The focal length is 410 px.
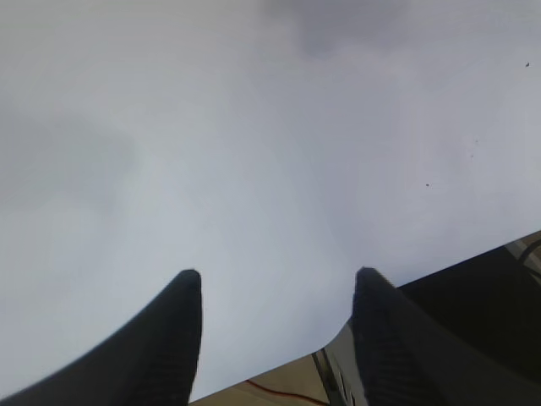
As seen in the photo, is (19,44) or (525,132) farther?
(525,132)

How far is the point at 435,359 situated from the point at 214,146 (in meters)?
0.259

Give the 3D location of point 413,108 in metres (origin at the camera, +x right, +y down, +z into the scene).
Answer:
(0.108, -0.062, 0.318)

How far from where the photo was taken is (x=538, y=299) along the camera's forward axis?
1.608 feet

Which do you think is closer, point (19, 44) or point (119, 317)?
point (19, 44)

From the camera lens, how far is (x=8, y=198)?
314 mm

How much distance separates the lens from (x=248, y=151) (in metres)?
0.317

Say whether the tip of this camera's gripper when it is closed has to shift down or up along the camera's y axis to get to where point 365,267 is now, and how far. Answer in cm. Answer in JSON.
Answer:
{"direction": "down", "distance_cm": 3.0}

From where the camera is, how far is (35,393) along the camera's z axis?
0.064 m

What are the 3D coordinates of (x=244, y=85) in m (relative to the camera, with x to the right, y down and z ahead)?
(-0.020, -0.077, 0.310)

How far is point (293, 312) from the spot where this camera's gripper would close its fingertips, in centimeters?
22.7

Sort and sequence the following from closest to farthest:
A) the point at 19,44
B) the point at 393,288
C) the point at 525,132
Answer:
1. the point at 393,288
2. the point at 19,44
3. the point at 525,132

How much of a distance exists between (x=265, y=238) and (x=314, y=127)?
0.095 m

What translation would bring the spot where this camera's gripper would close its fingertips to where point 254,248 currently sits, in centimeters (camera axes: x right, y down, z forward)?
(-1.5, 1.4, 20.7)

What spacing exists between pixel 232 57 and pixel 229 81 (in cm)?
1.7

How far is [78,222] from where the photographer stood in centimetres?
31.8

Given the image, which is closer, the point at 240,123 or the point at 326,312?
the point at 240,123

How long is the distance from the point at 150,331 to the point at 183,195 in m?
0.239

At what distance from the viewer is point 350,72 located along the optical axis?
31.2 cm

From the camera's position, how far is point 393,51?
0.311m

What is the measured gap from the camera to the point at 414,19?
30.9 cm

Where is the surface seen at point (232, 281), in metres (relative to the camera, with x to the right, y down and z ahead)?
(-0.031, 0.073, 0.330)

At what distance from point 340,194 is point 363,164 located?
0.029 metres

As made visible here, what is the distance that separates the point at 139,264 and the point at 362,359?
0.249 metres

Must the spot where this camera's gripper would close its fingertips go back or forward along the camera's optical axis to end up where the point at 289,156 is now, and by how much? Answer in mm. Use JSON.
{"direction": "forward", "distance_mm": 198}

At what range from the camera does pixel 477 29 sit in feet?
1.023

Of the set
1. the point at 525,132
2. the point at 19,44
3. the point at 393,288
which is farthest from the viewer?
the point at 525,132
